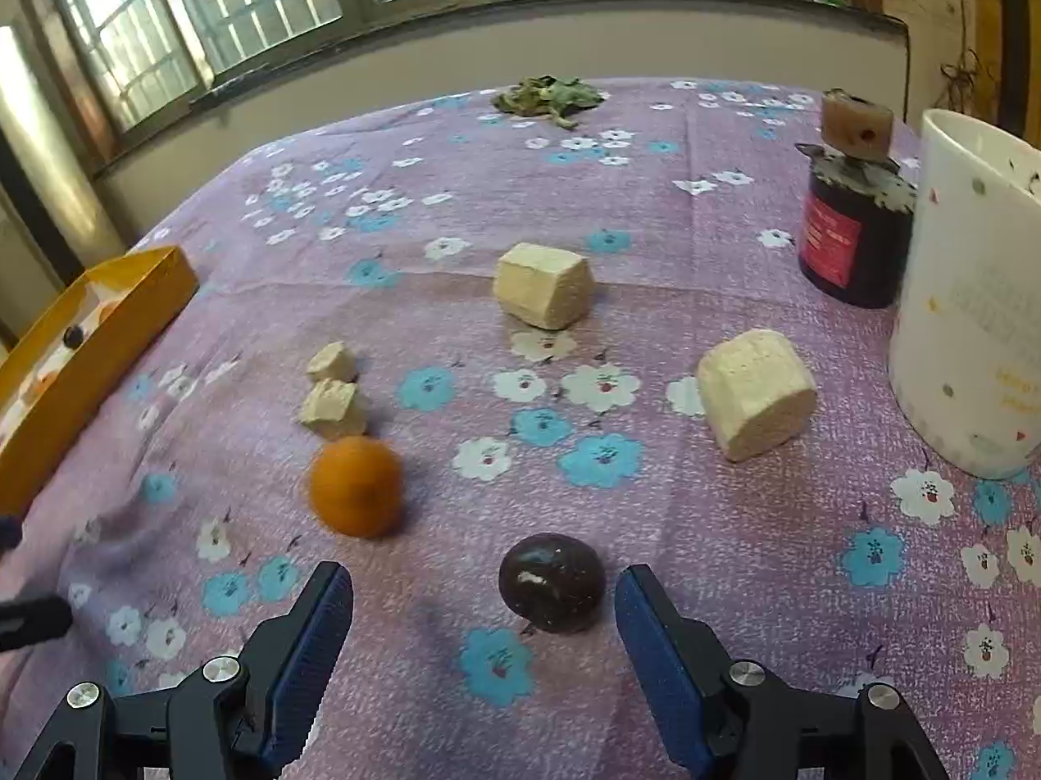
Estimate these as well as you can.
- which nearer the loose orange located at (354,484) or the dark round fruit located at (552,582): the dark round fruit
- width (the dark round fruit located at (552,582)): 3 cm
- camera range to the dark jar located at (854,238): 15 cm
